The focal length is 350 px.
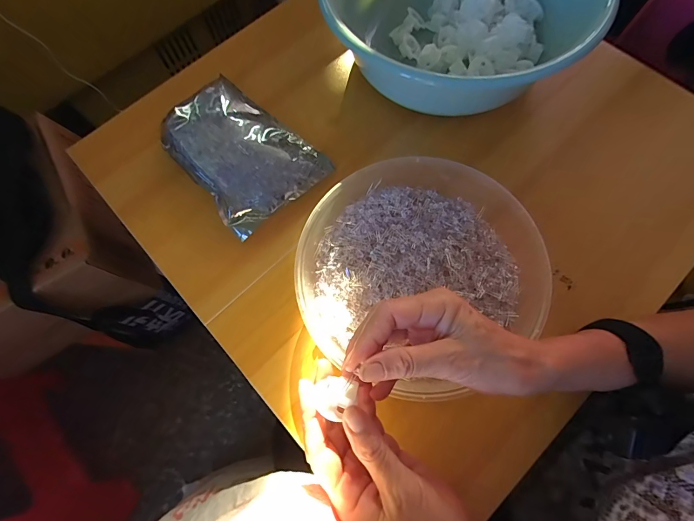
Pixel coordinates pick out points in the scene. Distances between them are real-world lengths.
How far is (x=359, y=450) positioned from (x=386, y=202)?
237 millimetres

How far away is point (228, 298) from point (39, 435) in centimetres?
62.6

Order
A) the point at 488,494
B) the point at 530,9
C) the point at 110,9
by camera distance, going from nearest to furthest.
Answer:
1. the point at 488,494
2. the point at 530,9
3. the point at 110,9

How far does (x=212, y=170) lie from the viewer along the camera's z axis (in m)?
0.381

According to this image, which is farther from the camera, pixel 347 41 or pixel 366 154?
pixel 366 154

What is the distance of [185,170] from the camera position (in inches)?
15.16

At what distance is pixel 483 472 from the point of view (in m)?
0.307

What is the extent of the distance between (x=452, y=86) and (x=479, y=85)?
0.081ft

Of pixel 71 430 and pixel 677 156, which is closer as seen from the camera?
pixel 677 156

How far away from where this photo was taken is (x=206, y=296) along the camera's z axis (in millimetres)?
366

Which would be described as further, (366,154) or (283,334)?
(366,154)

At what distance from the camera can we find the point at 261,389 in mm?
336

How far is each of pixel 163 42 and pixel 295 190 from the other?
0.813 metres

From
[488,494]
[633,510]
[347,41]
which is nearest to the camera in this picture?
[633,510]

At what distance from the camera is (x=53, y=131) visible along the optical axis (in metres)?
0.536

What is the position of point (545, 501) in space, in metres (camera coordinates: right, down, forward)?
(0.193, 0.234, 0.344)

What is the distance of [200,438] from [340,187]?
743mm

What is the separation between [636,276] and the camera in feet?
1.200

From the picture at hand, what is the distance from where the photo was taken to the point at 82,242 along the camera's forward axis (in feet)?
1.503

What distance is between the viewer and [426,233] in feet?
1.209

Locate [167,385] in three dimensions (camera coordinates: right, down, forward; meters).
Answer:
(-0.438, 0.306, 0.862)

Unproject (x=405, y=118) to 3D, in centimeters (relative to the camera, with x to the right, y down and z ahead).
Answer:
(6.9, -16.8, 41.8)

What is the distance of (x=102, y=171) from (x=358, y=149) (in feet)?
0.991
